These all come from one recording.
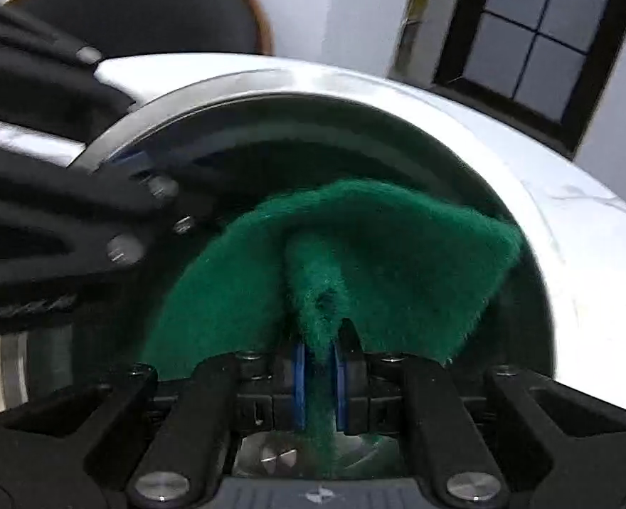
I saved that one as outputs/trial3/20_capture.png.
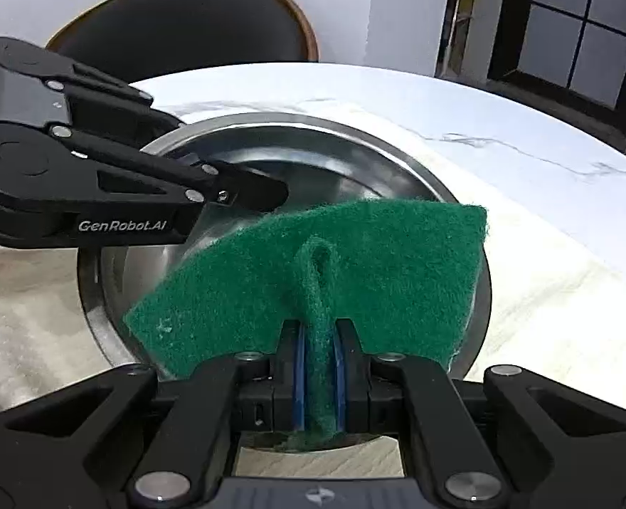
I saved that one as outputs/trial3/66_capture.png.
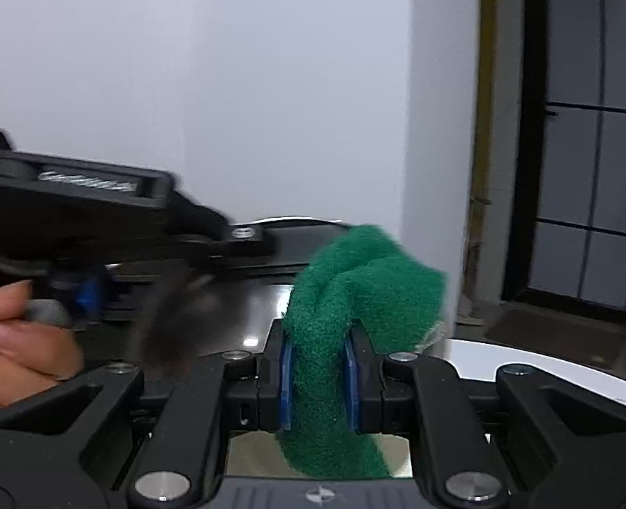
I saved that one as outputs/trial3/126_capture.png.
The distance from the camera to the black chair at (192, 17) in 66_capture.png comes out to 659 millimeters.
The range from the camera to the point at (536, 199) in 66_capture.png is 318 millimeters.
